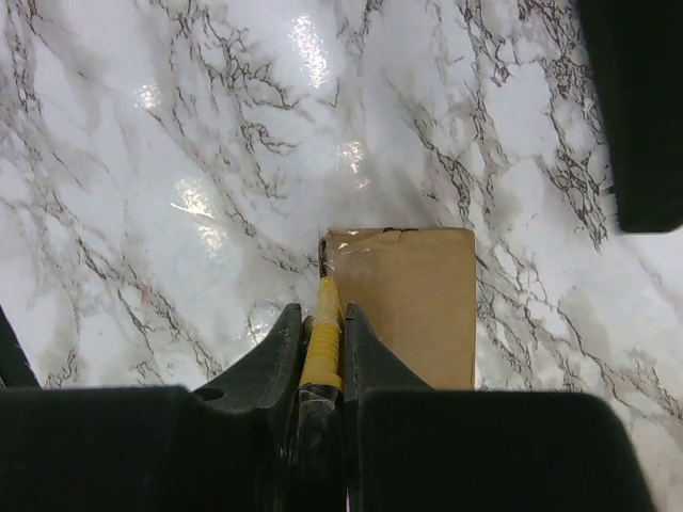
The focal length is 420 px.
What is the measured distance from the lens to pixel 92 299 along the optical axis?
272 millimetres

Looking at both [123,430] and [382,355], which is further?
[382,355]

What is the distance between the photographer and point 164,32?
0.255m

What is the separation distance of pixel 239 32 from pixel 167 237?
0.135 metres

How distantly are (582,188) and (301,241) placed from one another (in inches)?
7.21

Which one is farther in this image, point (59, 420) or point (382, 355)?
point (382, 355)

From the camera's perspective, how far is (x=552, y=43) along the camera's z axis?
0.843 ft

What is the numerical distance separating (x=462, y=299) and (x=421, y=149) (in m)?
0.106

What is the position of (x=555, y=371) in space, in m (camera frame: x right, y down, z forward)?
(0.141, 0.076, 0.279)

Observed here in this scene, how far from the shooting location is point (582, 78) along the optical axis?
259mm

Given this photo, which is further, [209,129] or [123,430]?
[209,129]

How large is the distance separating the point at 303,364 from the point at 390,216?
0.565 ft

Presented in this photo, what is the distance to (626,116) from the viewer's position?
0.265 feet

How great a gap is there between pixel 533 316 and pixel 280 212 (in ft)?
0.585

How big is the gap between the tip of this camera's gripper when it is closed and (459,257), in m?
0.086

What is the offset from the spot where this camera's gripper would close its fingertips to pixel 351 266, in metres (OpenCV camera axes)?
(0.009, -0.016, 0.048)

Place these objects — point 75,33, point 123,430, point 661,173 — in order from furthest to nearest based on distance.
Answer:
point 75,33 > point 661,173 > point 123,430

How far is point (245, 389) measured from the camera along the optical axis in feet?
0.249

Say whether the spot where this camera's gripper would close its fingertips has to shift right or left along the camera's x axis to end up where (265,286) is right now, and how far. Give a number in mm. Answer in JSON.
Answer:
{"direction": "left", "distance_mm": 45}

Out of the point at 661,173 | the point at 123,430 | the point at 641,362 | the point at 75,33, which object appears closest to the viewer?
the point at 123,430

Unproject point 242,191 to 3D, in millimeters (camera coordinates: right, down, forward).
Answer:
(-64, -42, 265)

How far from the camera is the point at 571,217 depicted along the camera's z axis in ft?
0.880

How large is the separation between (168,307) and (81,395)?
25.6 cm

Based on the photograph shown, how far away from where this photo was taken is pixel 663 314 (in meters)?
0.275

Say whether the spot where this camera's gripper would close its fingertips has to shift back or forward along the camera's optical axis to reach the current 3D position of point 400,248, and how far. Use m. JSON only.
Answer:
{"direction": "forward", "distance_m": 0.053}

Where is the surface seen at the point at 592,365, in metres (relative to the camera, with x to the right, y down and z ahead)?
(0.167, 0.072, 0.279)

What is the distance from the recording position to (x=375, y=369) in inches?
3.45
